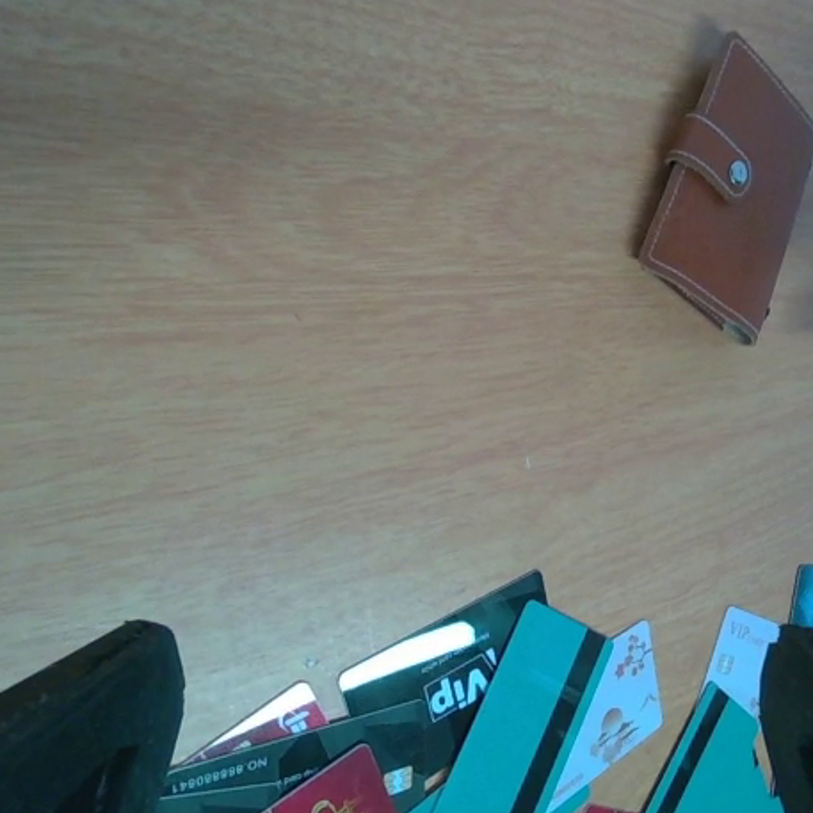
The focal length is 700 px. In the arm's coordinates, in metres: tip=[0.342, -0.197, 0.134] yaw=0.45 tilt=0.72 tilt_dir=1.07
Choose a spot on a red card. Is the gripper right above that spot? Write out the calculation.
Red card: pixel (347, 794)
Where the gripper would land: (220, 509)
Gap right in the image ≈ 0.038 m
Gap up in the image ≈ -0.097 m
Image right, in the arm's axes = (cos(yaw), sin(yaw)) = (cos(0.45), sin(0.45)) = (0.900, 0.435)
Image up, in the arm's axes = (-sin(yaw), cos(yaw)) = (-0.435, 0.900)
Move = gap right * image right + gap up * image up = 0.038 * (0.900, 0.435) + (-0.097) * (-0.435, 0.900) = (0.076, -0.071) m
Target = tip + move = (0.342, -0.197) + (0.076, -0.071) = (0.418, -0.268) m
Distance to move = sqrt(0.076^2 + (-0.071)^2) = 0.104 m
Lined up (within 0.02 m)? 0.104 >= 0.02, so no
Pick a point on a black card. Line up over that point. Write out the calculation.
Black card: pixel (442, 668)
Where the gripper would land: (220, 509)
Gap right in the image ≈ 0.075 m
Gap up in the image ≈ -0.064 m
Image right, in the arm's axes = (cos(yaw), sin(yaw)) = (cos(0.45), sin(0.45)) = (0.900, 0.435)
Image up, in the arm's axes = (-sin(yaw), cos(yaw)) = (-0.435, 0.900)
Move = gap right * image right + gap up * image up = 0.075 * (0.900, 0.435) + (-0.064) * (-0.435, 0.900) = (0.095, -0.025) m
Target = tip + move = (0.342, -0.197) + (0.095, -0.025) = (0.437, -0.222) m
Distance to move = sqrt(0.095^2 + (-0.025)^2) = 0.098 m
Lined up to begin with (within 0.02 m)? 0.098 >= 0.02, so no
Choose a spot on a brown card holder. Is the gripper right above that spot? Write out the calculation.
Brown card holder: pixel (742, 153)
Where the gripper would land: (220, 509)
Gap right in the image ≈ 0.200 m
Gap up in the image ≈ 0.128 m
Image right, in the arm's axes = (cos(yaw), sin(yaw)) = (cos(0.45), sin(0.45)) = (0.900, 0.435)
Image up, in the arm's axes = (-sin(yaw), cos(yaw)) = (-0.435, 0.900)
Move = gap right * image right + gap up * image up = 0.200 * (0.900, 0.435) + 0.128 * (-0.435, 0.900) = (0.124, 0.202) m
Target = tip + move = (0.342, -0.197) + (0.124, 0.202) = (0.466, 0.005) m
Distance to move = sqrt(0.124^2 + 0.202^2) = 0.237 m
Lined up (within 0.02 m)? 0.237 >= 0.02, so no
